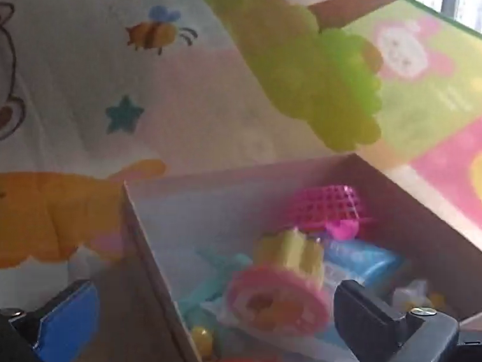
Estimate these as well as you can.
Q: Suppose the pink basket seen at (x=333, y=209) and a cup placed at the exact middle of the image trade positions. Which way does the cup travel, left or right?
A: right
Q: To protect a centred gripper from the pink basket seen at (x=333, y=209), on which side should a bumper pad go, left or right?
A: right
